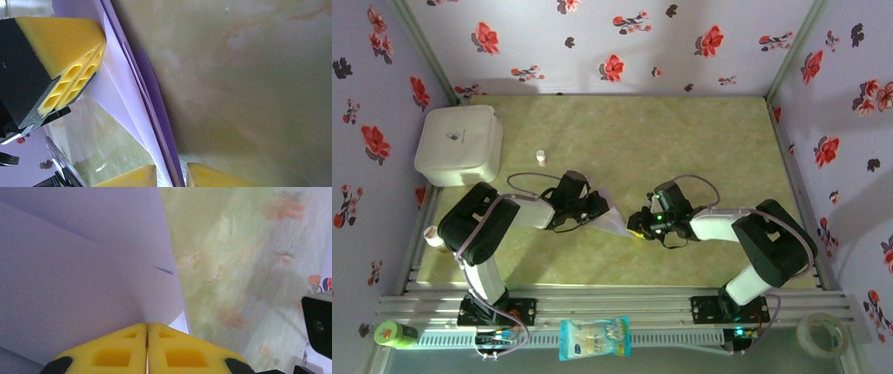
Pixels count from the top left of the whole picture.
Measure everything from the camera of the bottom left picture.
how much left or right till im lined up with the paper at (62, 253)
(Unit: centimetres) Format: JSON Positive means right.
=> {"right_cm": -2.4}
